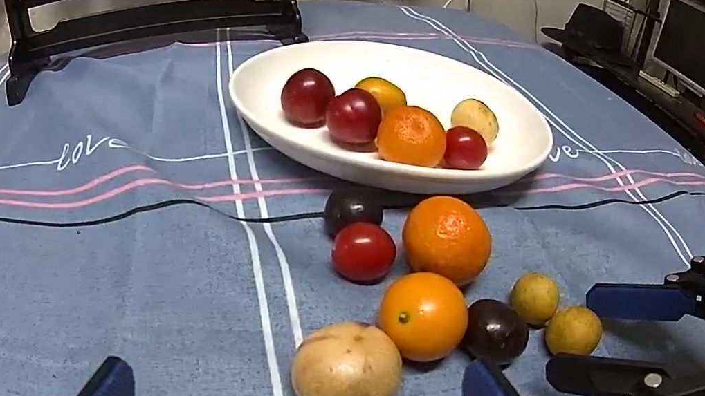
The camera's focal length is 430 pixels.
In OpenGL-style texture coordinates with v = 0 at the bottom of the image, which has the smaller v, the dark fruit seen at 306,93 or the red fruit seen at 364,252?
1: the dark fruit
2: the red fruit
2: the red fruit
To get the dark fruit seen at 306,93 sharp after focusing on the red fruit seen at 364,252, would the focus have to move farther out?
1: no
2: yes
2: yes
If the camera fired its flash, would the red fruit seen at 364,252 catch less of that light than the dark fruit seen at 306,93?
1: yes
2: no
2: no
